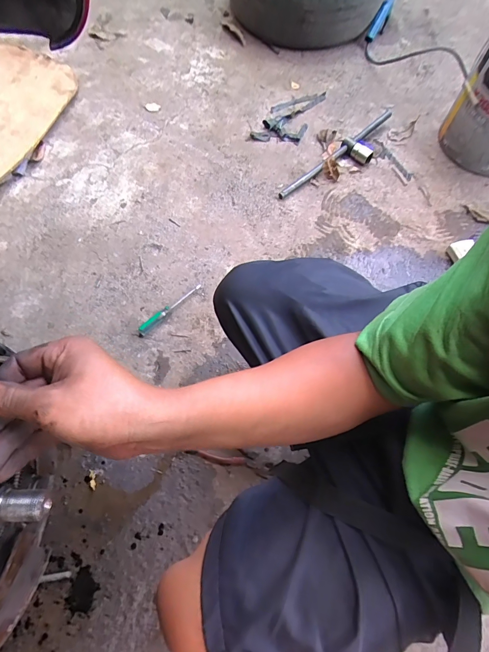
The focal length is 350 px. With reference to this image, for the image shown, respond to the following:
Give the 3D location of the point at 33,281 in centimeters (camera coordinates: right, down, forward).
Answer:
(-52.8, -11.1, 86.5)

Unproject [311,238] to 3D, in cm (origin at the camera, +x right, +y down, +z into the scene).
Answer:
(17.9, -23.6, 93.1)

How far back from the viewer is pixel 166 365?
2.610ft

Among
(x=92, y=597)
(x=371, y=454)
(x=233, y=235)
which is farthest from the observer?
(x=233, y=235)

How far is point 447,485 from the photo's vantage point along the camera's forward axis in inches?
12.07

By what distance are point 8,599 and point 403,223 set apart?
3.441 ft

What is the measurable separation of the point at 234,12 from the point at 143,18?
350 mm

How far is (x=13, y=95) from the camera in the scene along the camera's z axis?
1.07m

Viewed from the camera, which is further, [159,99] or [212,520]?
[159,99]

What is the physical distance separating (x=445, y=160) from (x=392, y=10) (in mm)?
718

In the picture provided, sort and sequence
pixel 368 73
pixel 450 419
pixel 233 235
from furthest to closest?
pixel 368 73, pixel 233 235, pixel 450 419

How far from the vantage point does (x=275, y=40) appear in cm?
117.5

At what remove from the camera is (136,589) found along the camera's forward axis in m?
0.63

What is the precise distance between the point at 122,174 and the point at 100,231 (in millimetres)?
204

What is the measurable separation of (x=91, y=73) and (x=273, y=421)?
137.7 centimetres

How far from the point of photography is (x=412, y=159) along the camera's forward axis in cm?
103.8

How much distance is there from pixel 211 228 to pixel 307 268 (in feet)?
1.63

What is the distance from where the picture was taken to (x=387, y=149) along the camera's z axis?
1041 mm

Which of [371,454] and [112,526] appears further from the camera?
[112,526]

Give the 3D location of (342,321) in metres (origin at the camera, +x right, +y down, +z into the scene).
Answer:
(0.129, -0.006, 0.455)

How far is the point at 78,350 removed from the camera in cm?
24.7

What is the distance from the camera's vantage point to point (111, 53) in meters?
1.19

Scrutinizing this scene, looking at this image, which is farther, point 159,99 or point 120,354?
point 159,99
